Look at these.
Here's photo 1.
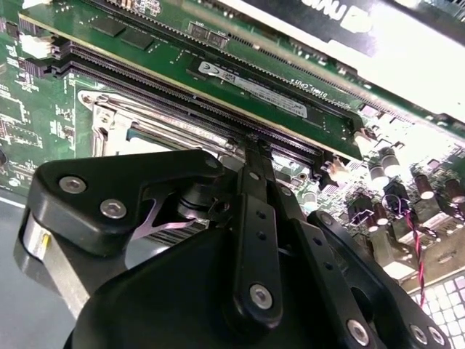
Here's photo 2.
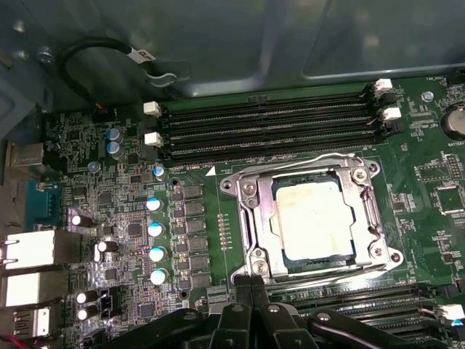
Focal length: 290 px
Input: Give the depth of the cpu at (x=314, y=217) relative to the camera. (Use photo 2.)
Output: Looking through the camera, the cpu at (x=314, y=217) is about 0.168 metres away.
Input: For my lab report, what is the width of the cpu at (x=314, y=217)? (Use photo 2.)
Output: A grasp on the cpu at (x=314, y=217) requires a jaw opening of about 0.045 metres.
